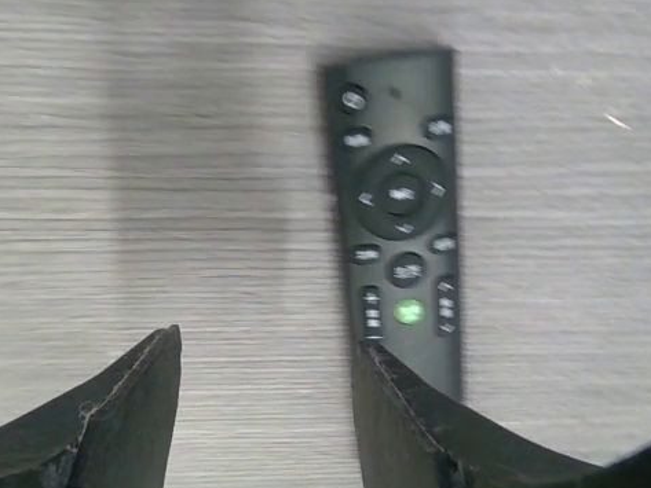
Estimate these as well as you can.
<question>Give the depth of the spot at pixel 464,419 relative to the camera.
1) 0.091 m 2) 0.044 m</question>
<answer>1) 0.091 m</answer>
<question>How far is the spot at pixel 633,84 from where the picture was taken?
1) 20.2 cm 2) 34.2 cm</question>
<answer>1) 20.2 cm</answer>
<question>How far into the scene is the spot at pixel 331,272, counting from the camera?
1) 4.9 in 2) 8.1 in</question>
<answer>2) 8.1 in</answer>
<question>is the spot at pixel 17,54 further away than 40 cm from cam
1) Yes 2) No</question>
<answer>2) No</answer>
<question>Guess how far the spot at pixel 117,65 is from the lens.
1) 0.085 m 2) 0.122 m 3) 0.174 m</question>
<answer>3) 0.174 m</answer>
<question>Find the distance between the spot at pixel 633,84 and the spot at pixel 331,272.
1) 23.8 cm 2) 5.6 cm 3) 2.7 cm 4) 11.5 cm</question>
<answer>4) 11.5 cm</answer>
